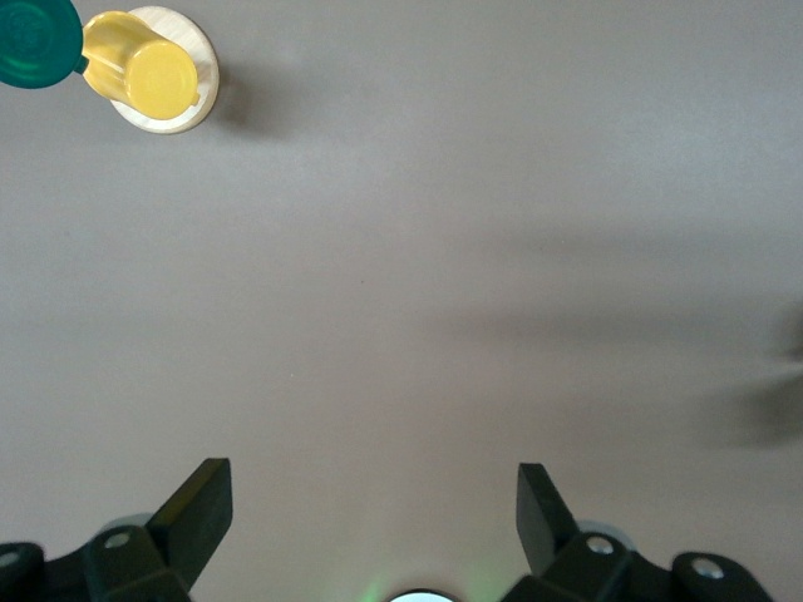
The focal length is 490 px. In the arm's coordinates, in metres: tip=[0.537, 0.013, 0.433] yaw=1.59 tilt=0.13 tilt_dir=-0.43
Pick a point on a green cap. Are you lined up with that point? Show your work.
Green cap: pixel (40, 30)
Where the gripper would land: (416, 285)
Offset right in the picture ≈ -0.206 m
Offset up in the picture ≈ 0.200 m
Picture right, in the arm's axes = (cos(yaw), sin(yaw)) = (cos(1.59), sin(1.59)) = (-0.019, 1.000)
Picture up, in the arm's axes = (-sin(yaw), cos(yaw)) = (-1.000, -0.019)
Move = offset right × picture right + offset up × picture up = -0.206 × (-0.019, 1.000) + 0.200 × (-1.000, -0.019) = (-0.196, -0.210) m
Target = tip + move = (0.537, 0.013) + (-0.196, -0.210) = (0.341, -0.197) m
Length of the move = √((-0.196)² + (-0.210)²) = 0.287 m
Lined up (within 0.02 m)? 0.287 ≥ 0.02, so no
